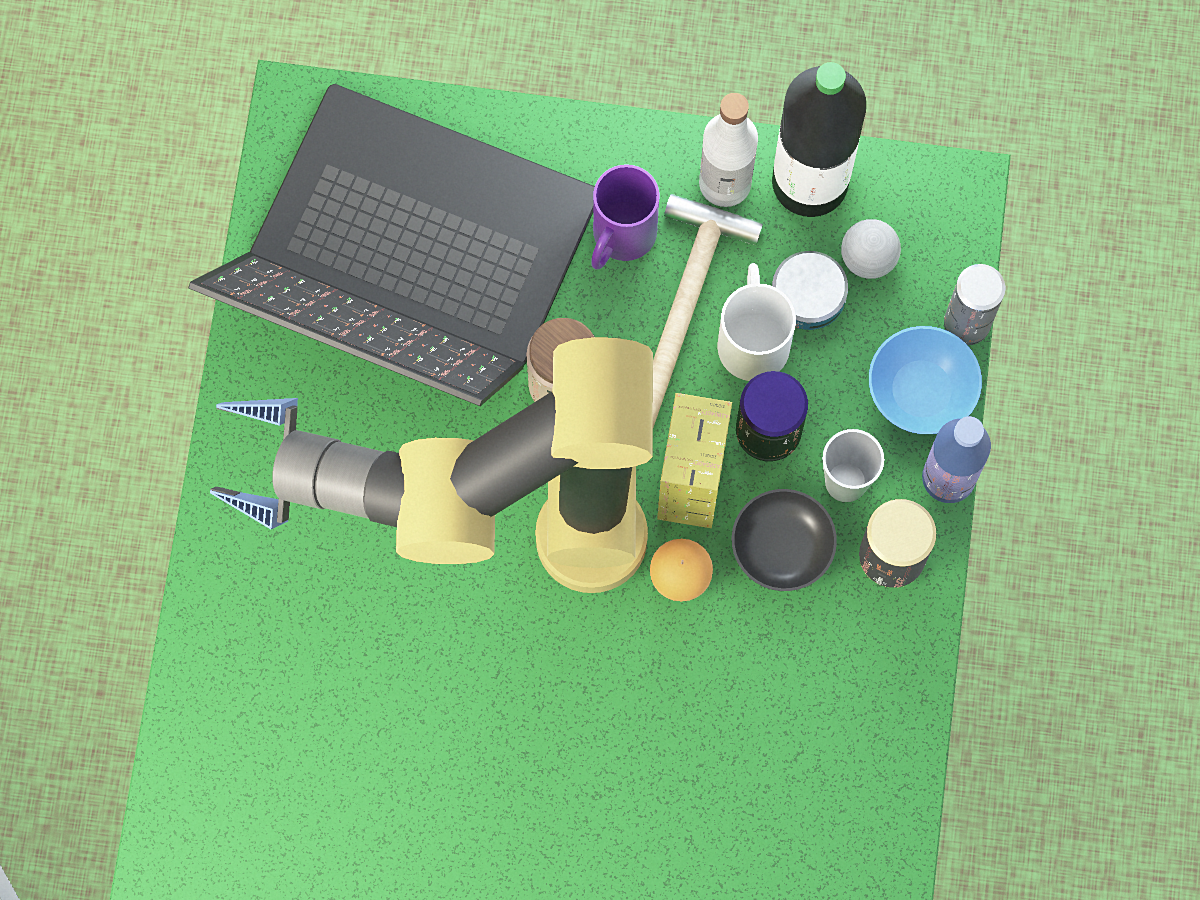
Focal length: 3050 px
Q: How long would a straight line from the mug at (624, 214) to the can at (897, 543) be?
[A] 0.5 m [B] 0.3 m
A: [A]
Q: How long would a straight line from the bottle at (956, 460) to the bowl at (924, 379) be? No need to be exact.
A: 0.2 m
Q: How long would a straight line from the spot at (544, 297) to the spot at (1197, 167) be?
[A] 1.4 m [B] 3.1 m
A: [A]
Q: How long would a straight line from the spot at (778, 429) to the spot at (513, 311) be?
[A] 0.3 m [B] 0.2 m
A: [A]
